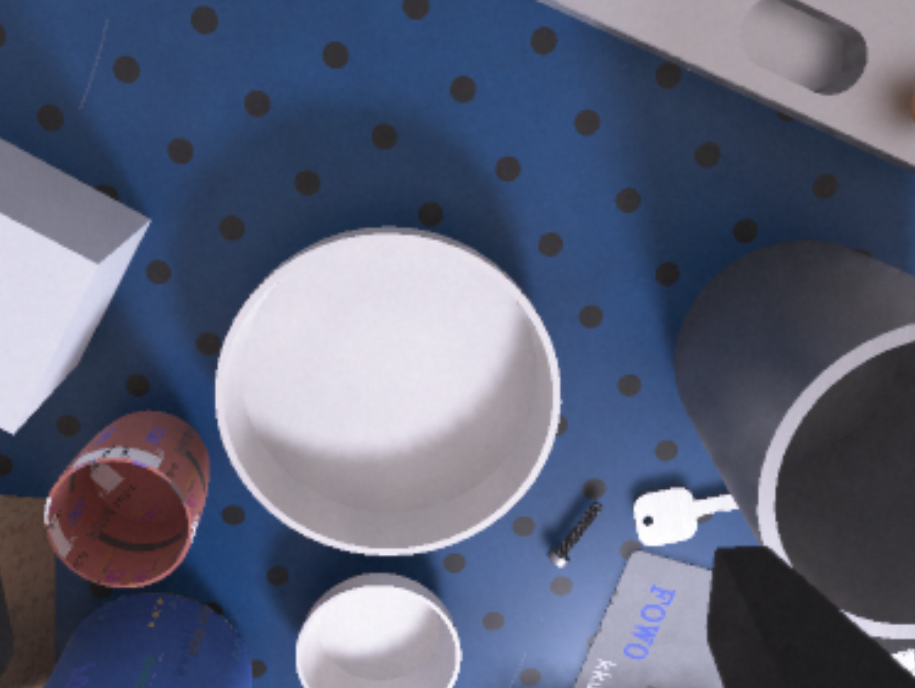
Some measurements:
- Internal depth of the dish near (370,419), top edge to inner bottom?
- 2.0 cm
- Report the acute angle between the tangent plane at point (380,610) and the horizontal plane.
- 0 degrees
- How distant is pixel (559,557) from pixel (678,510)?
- 4.4 cm
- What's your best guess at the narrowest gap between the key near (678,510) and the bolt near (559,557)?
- 1.1 cm
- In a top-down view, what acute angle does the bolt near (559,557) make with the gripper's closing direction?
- 56 degrees
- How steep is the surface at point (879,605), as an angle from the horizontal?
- 89 degrees
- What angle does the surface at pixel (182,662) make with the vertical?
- 0 degrees
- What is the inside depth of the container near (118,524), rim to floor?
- 3.5 cm
